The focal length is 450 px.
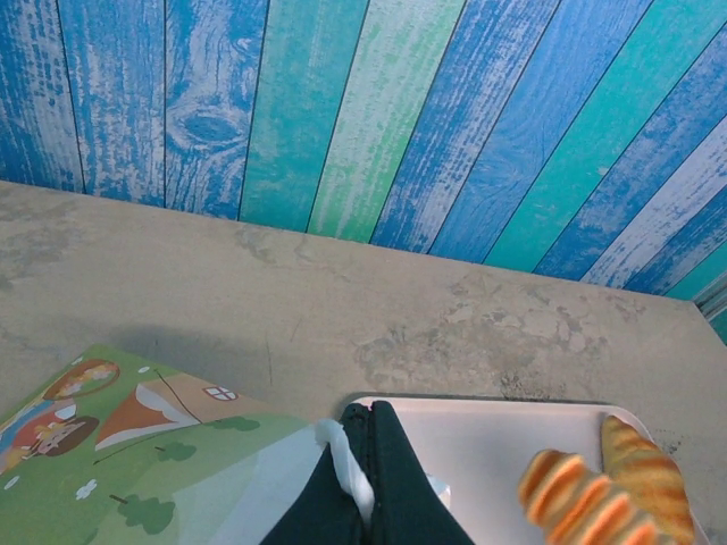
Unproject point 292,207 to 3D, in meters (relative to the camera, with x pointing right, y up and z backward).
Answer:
(-0.099, 0.089, -0.603)

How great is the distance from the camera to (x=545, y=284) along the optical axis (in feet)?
2.267

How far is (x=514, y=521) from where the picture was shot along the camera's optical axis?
16.33 inches

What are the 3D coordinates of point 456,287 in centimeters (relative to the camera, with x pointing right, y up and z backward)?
(12.7, -2.1, -62.2)

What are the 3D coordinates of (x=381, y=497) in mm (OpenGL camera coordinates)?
(2, -31, -60)

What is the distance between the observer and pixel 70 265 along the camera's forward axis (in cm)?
46.4

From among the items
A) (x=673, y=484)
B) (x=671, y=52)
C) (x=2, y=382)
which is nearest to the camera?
(x=2, y=382)

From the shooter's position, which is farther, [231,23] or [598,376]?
[598,376]

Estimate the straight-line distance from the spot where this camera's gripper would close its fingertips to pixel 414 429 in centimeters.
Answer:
38.0

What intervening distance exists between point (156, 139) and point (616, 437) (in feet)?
2.049

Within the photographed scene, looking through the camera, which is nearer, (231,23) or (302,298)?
(231,23)

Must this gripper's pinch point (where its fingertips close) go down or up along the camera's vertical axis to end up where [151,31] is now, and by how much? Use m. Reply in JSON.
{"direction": "up", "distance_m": 0.275}

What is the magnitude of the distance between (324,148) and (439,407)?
0.333m

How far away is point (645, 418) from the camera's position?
55.8 centimetres

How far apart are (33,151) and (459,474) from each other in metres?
0.594

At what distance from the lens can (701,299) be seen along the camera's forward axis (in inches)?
31.74

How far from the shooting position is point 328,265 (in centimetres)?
58.0

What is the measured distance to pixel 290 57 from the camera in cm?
47.0

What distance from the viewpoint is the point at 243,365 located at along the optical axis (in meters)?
0.445

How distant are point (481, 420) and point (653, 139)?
431mm

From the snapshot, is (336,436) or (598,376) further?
(598,376)

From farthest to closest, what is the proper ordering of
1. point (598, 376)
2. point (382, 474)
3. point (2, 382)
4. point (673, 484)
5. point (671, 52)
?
1. point (598, 376)
2. point (671, 52)
3. point (673, 484)
4. point (2, 382)
5. point (382, 474)

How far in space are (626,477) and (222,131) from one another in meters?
0.582

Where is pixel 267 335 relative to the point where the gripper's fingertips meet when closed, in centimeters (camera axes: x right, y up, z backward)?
(-10.6, -3.4, -38.1)

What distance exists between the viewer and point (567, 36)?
0.478m

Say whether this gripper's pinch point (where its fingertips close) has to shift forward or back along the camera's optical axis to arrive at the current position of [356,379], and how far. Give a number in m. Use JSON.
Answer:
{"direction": "forward", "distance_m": 0.377}

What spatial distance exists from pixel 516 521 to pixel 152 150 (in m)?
0.563
